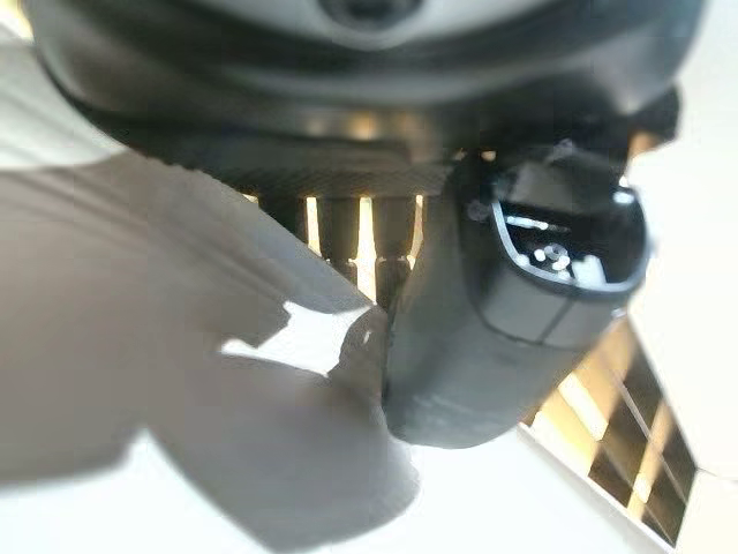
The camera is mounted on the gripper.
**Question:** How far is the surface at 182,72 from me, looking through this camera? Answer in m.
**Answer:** Around 0.053m.

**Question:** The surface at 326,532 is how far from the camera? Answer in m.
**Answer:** Around 0.085m.

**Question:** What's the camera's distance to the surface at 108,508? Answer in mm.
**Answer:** Around 70mm.

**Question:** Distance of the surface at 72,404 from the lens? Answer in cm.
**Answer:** Around 7.2cm.

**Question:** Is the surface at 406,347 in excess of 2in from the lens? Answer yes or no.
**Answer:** Yes.

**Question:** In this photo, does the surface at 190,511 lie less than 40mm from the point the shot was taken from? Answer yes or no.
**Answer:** No.

